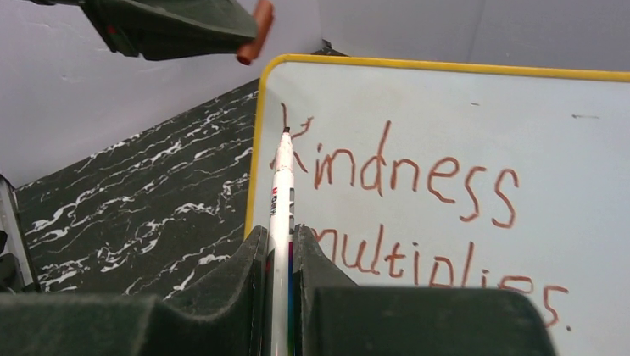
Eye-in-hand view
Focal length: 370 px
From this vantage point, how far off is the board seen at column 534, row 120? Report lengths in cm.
I'd estimate 26.1 cm.
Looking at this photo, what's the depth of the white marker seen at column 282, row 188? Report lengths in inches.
The white marker seen at column 282, row 188 sits about 6.1 in away.
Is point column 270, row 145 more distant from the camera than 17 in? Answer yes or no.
No
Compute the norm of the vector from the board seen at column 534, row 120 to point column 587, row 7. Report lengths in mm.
The distance is about 362 mm.
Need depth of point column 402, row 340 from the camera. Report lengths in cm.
Roughly 3.1 cm.
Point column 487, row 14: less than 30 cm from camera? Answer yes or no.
No
